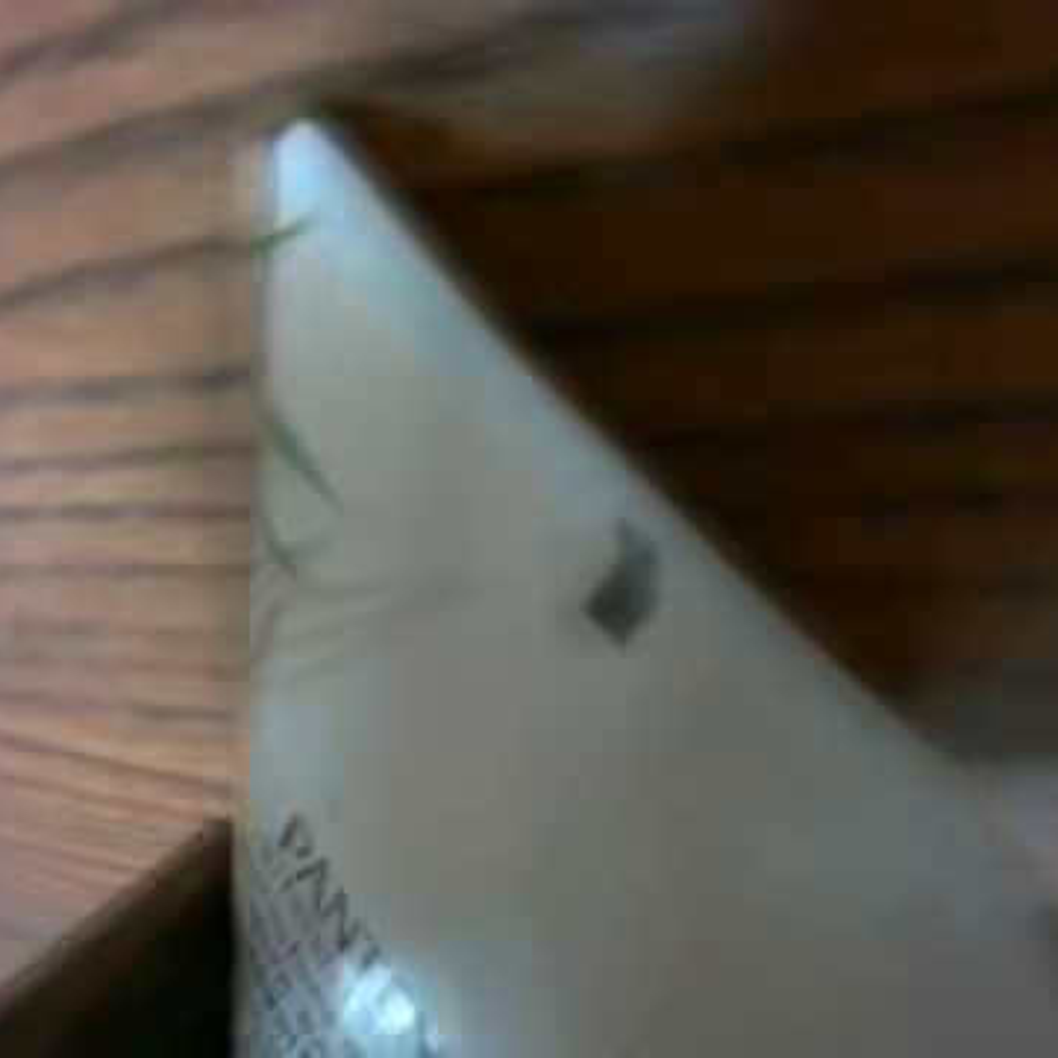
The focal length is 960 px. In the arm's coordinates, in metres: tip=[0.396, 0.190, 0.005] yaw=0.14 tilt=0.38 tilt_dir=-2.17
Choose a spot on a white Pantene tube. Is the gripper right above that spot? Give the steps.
White Pantene tube: pixel (612, 847)
Spot straight below the gripper: (549, 782)
Offset right in the image ≈ 0.010 m
Offset up in the image ≈ 0.037 m (as if seen from straight overhead; perspective puts the point's pixel below the landing spot)
Image right, in the arm's axes = (cos(yaw), sin(yaw)) = (cos(0.14), sin(0.14)) = (0.990, 0.140)
Image up, in the arm's axes = (-sin(yaw), cos(yaw)) = (-0.140, 0.990)
Move = offset right · image right + offset up · image up = 0.010 · (0.990, 0.140) + 0.037 · (-0.140, 0.990) = (0.005, 0.038) m
Target = tip + move = (0.396, 0.190) + (0.005, 0.038) = (0.401, 0.228) m
Distance to move = √(0.005² + 0.038²) = 0.038 m
Lined up (within 0.02 m)? 0.038 ≥ 0.02, so no
